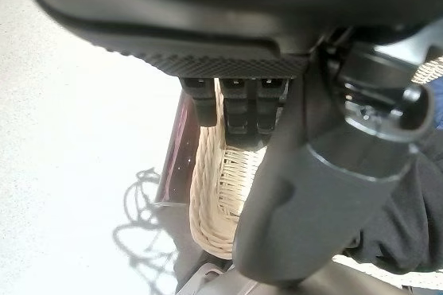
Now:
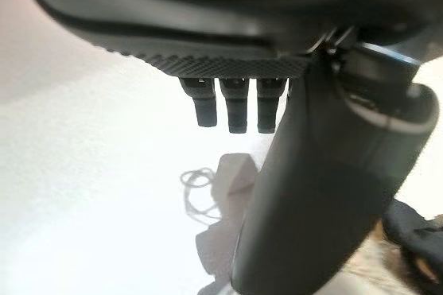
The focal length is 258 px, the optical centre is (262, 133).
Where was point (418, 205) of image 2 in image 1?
hidden
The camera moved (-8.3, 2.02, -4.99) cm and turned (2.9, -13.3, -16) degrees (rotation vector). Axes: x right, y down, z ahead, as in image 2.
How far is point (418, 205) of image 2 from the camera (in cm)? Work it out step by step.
Match in image 1: hidden, so can't triangulate
Depth by eye ≈ 35.8 cm
